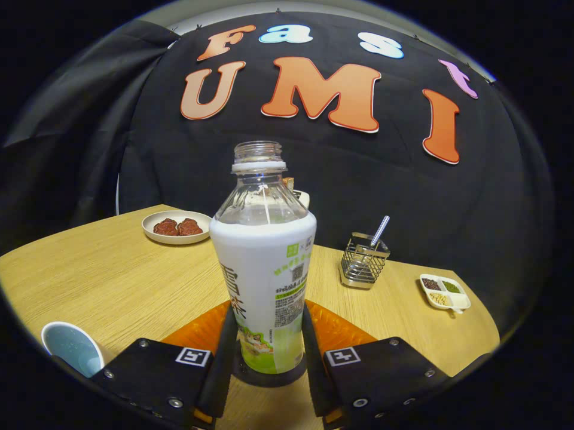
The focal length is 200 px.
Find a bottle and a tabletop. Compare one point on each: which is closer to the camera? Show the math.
Bottle: at (265, 263), depth ≈ 8.4 cm
Tabletop: at (122, 280), depth ≈ 20.1 cm
Compare the depths: 8.4 < 20.1
Closer to the camera: bottle
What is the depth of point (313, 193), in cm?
46.3
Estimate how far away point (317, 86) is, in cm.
37.6
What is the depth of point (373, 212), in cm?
42.9
